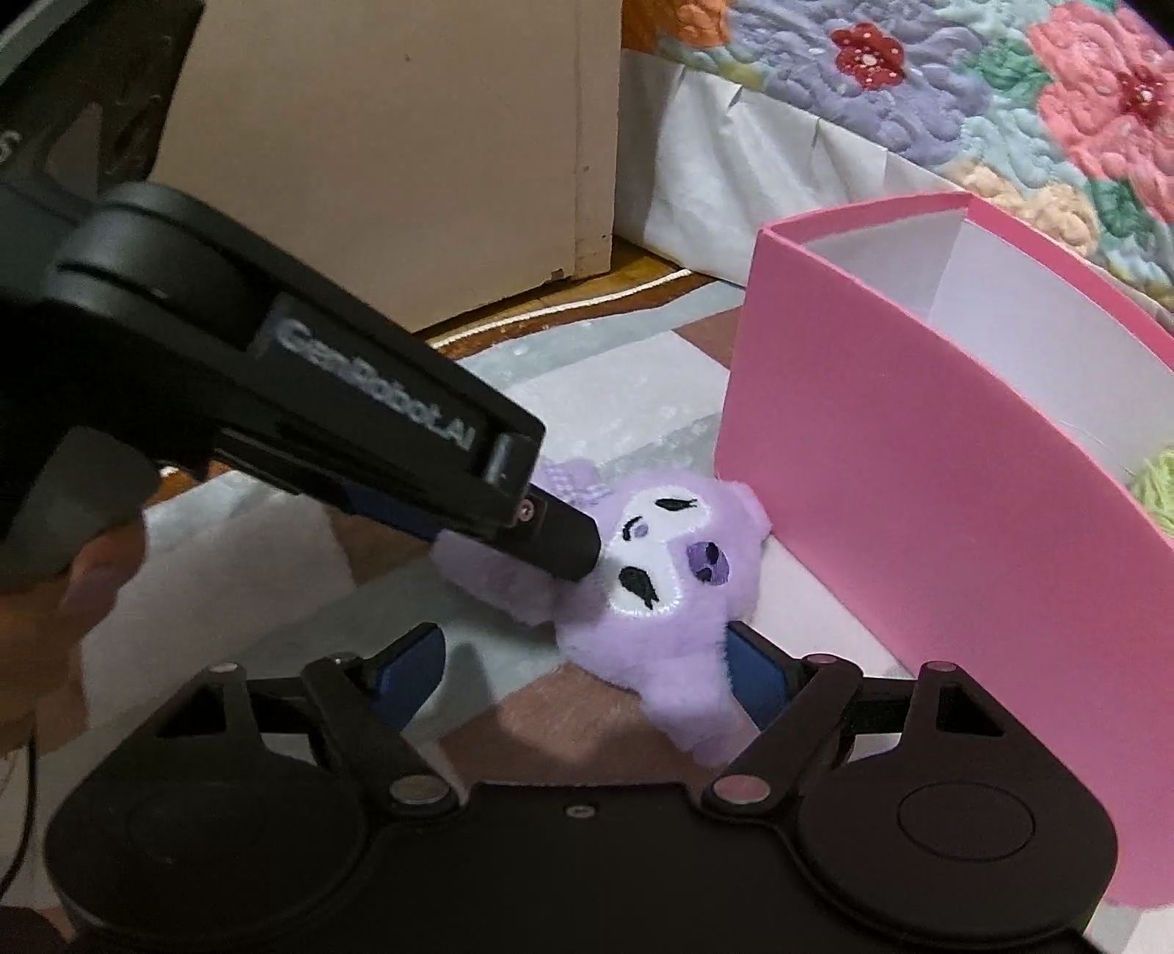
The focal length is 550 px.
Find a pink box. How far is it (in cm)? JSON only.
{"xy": [902, 470], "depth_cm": 13.2}
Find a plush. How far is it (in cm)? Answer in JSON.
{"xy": [660, 580], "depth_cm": 14.9}
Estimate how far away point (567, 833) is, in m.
0.052
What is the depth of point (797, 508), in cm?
18.0
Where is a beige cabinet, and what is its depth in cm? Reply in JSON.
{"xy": [410, 147], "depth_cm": 21.1}
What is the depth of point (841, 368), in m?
0.135
